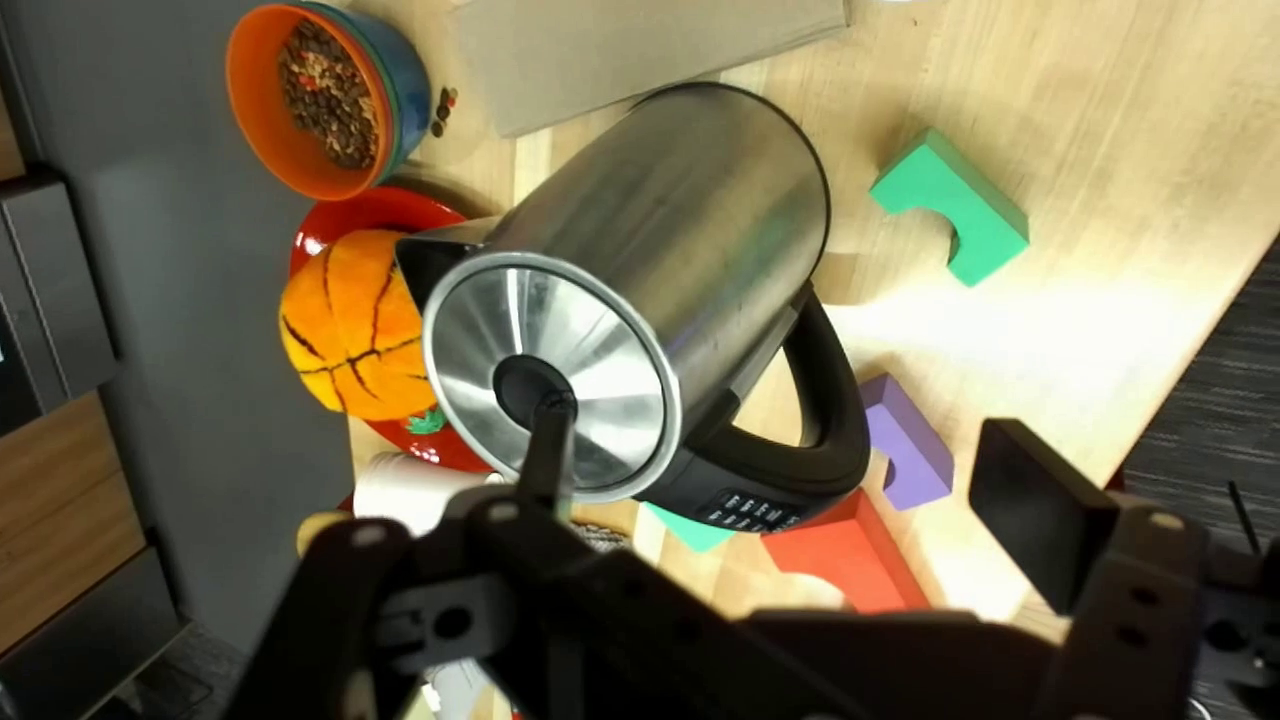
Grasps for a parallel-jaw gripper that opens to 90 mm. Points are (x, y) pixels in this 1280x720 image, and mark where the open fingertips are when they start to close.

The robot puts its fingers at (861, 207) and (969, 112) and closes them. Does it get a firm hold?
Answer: No

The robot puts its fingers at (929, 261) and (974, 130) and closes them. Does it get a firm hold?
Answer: Yes

